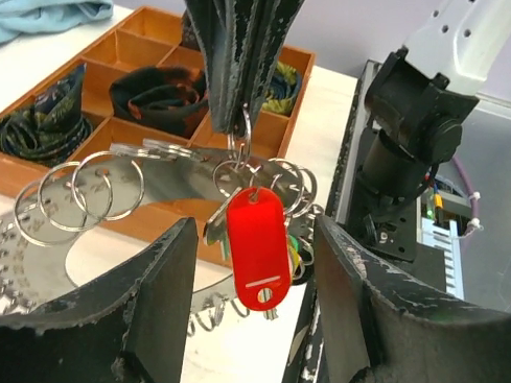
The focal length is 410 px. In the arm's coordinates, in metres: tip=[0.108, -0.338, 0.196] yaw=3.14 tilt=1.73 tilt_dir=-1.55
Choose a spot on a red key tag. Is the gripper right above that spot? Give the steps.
Red key tag: at (255, 212)
Spot straight below the gripper: (253, 225)
Offset right in the image ≈ -0.001 m
Offset up in the image ≈ 0.000 m
Image right, in the arm's axes = (cos(yaw), sin(yaw)) = (cos(3.14), sin(3.14)) = (-1.000, 0.002)
Image up, in the arm's axes = (-sin(yaw), cos(yaw)) = (-0.002, -1.000)
Move = offset right × image right + offset up × image up = -0.001 × (-1.000, 0.002) + 0.000 × (-0.002, -1.000) = (0.001, 0.000) m
Goal = tip + move = (0.108, -0.338) + (0.001, 0.000) = (0.109, -0.338) m
Length of the move = √(0.001² + 0.000²) = 0.001 m
Lined up (within 0.02 m)? 0.001 < 0.02, so yes
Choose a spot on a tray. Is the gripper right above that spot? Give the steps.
Tray: at (145, 38)
Spot straight below the gripper: (253, 225)
Offset right in the image ≈ -0.123 m
Offset up in the image ≈ 0.403 m
Image right, in the arm's axes = (cos(yaw), sin(yaw)) = (cos(3.14), sin(3.14)) = (-1.000, 0.002)
Image up, in the arm's axes = (-sin(yaw), cos(yaw)) = (-0.002, -1.000)
Move = offset right × image right + offset up × image up = -0.123 × (-1.000, 0.002) + 0.403 × (-0.002, -1.000) = (0.122, -0.403) m
Goal = tip + move = (0.108, -0.338) + (0.122, -0.403) = (0.230, -0.741) m
Length of the move = √(0.122² + (-0.403)²) = 0.421 m
Lined up (within 0.02 m)? 0.421 ≥ 0.02, so no
